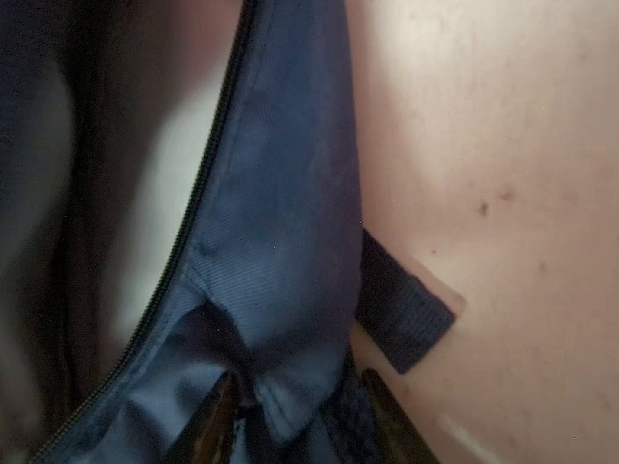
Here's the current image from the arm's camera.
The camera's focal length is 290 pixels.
(1) Would you say pixel 402,426 sits under 0.1 m away from the camera?
(A) Yes
(B) No
Solution: A
(2) Camera distance of pixel 398,419?
(A) 0.15 m
(B) 0.07 m
Solution: B
(3) Which has more distance from the camera: pixel 372,203 or pixel 206,443?
(A) pixel 372,203
(B) pixel 206,443
Solution: A
(4) i need the depth for pixel 186,226
(A) 0.06 m
(B) 0.09 m
Solution: B
(5) Roughly how far is pixel 398,419 from pixel 206,443 in the actual scene?
(A) 0.12 m
(B) 0.07 m
(C) 0.19 m
(D) 0.05 m
Solution: D
